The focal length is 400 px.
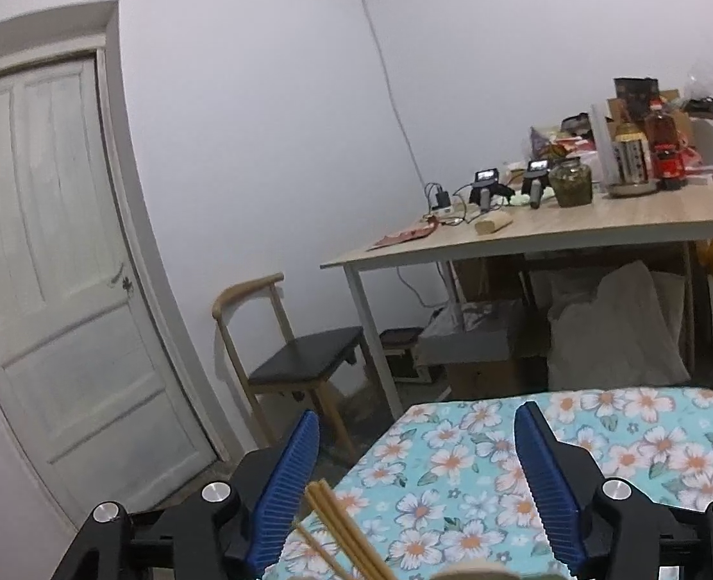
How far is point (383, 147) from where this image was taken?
2.26 meters

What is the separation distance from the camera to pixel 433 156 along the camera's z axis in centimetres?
231.8

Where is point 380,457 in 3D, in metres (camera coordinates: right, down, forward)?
(0.032, 0.263, 0.580)

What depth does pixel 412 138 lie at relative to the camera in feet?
7.77

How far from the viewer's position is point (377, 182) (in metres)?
2.20

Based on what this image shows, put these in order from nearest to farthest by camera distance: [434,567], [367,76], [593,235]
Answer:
1. [434,567]
2. [593,235]
3. [367,76]

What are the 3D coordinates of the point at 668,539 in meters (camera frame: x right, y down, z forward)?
(0.061, 0.051, 0.049)

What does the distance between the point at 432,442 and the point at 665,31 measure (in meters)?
2.12

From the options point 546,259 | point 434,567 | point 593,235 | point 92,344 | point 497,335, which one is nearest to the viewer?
point 434,567

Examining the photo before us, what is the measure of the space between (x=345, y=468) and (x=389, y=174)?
64.73 inches

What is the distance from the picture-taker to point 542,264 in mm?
1736

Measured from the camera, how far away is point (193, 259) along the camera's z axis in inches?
55.98

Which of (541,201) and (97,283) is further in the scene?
(97,283)

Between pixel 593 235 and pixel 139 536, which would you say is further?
pixel 593 235

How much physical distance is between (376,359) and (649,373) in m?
0.99

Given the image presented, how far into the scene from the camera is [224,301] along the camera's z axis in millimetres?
1434

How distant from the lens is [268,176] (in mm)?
1690

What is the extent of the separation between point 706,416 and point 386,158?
2.16 m

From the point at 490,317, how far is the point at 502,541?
3.200 feet

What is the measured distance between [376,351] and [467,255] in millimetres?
512

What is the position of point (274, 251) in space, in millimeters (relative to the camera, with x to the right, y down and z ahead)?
(-359, -166, 1682)

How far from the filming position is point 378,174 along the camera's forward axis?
220.7 cm

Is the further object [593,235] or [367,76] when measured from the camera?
[367,76]
